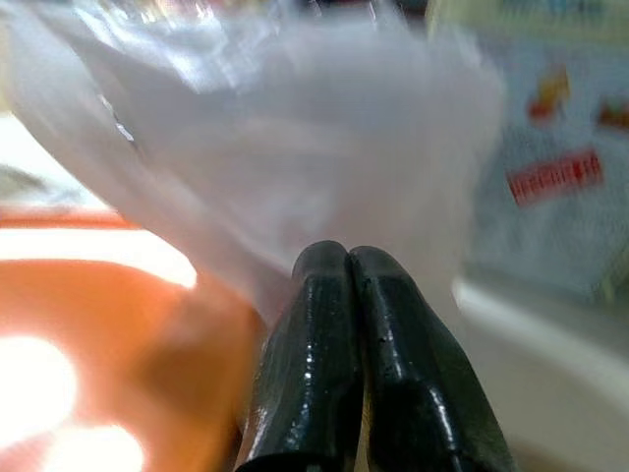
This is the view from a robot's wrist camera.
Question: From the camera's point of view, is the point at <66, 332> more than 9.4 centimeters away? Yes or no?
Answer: yes

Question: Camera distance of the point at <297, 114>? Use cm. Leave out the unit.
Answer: 12.2

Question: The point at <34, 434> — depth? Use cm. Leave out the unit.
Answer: 12.7

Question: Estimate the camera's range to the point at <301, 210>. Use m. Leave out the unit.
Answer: 0.142

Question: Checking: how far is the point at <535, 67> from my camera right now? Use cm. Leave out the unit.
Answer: 18.9

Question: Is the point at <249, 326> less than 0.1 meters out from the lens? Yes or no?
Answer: no

